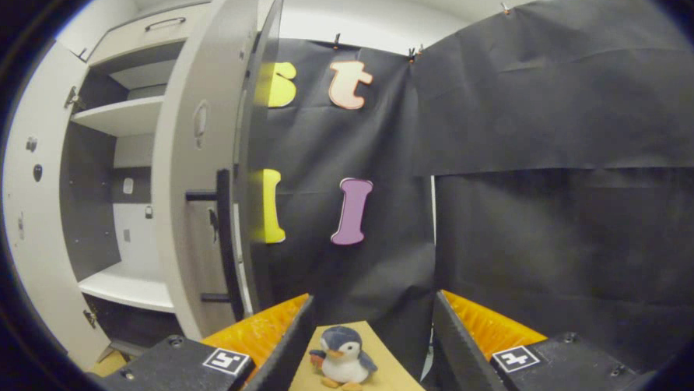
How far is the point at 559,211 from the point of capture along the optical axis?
486 mm

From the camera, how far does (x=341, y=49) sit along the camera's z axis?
1.009 m

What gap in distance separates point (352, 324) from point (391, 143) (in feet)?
3.009

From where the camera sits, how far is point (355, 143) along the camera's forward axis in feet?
3.355

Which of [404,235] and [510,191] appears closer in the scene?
[510,191]

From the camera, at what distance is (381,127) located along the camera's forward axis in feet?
3.392

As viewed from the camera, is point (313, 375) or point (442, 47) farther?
point (442, 47)

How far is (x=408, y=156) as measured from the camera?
105.7 centimetres

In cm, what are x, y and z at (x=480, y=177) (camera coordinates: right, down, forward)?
(41.9, -6.5, 70.5)

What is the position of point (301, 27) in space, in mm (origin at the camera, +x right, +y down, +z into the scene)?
(-248, -936, 952)

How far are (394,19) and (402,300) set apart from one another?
1.711 metres

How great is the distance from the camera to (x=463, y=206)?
0.774 meters

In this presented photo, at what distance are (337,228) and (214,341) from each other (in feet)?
3.084

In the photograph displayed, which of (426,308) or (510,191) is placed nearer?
(510,191)

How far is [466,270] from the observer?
2.522ft

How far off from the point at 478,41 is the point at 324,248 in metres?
1.089

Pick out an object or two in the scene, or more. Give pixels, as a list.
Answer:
- black bar handle [224, 239]

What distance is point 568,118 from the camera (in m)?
0.400
